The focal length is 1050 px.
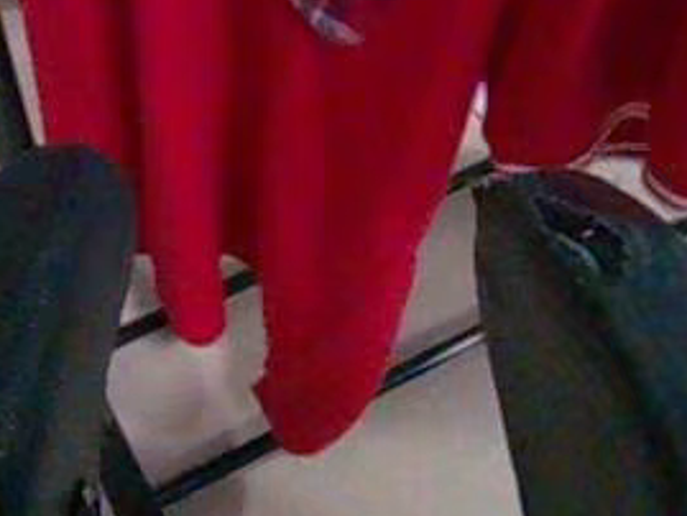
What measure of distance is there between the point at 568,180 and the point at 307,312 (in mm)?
465

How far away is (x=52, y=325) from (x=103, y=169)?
2.1cm

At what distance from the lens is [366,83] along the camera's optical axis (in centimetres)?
40.7

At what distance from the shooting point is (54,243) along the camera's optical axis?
0.076 m

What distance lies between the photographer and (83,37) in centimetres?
51.2

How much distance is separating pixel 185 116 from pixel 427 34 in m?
0.153

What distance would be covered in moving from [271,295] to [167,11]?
0.188 meters

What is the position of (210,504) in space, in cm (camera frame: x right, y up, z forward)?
(-10.3, -18.8, 81.7)

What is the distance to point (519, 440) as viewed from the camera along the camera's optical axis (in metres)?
0.096

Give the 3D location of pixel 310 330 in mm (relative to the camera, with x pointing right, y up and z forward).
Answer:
(-19, -39, 567)

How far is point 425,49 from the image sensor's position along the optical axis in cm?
37.1

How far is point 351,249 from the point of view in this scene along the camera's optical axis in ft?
1.597

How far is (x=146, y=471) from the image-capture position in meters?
0.828

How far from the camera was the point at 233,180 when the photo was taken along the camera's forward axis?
52.2 cm

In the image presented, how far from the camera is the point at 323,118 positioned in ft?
1.458

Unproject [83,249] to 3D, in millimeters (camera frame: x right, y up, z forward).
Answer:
(-20, 1, 79)

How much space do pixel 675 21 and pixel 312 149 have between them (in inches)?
6.91
